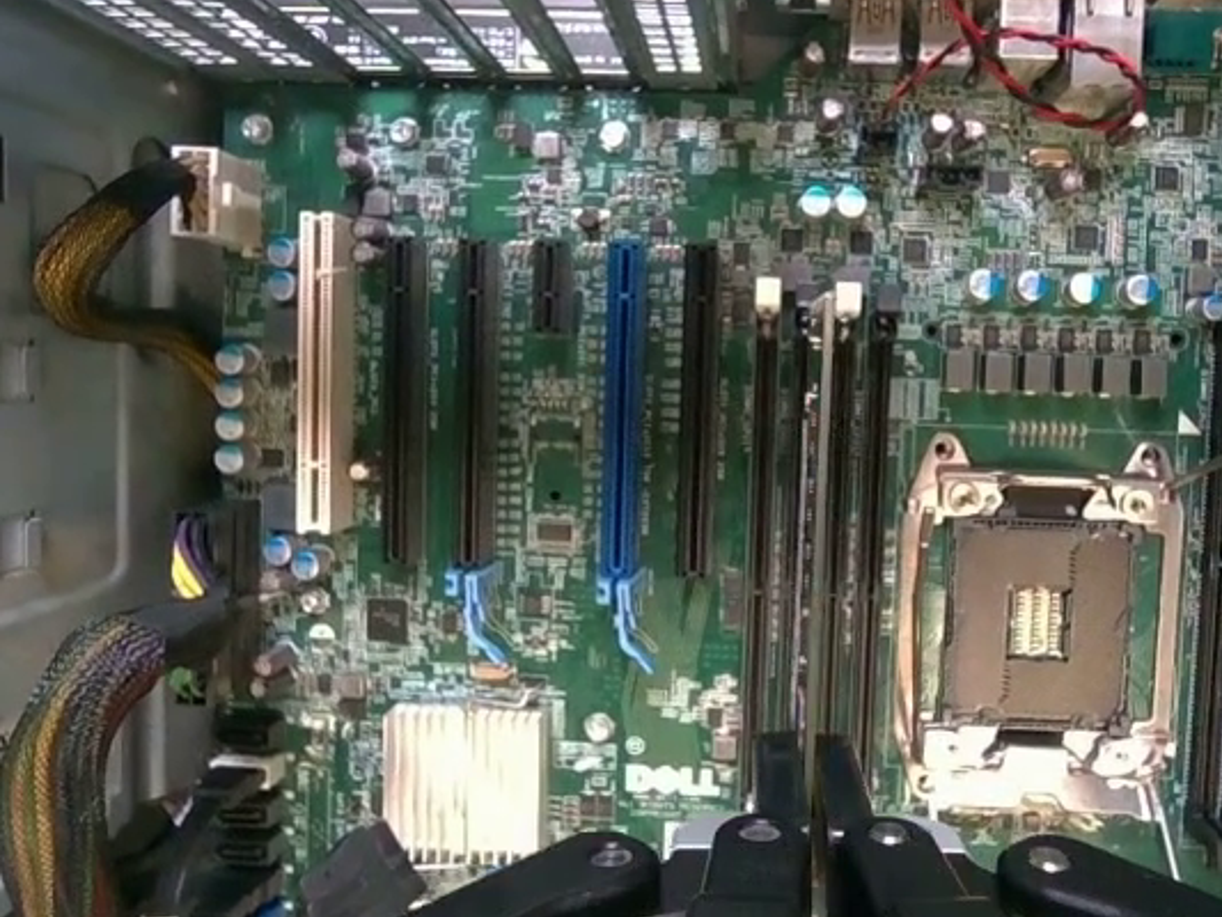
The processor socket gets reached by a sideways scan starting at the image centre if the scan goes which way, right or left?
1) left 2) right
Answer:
2
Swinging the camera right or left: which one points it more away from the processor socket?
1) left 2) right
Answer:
1
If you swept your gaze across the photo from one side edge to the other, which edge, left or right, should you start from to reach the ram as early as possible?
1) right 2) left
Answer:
1
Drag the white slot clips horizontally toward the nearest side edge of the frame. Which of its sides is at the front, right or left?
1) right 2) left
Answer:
1
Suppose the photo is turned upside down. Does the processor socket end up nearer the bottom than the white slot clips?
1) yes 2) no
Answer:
2
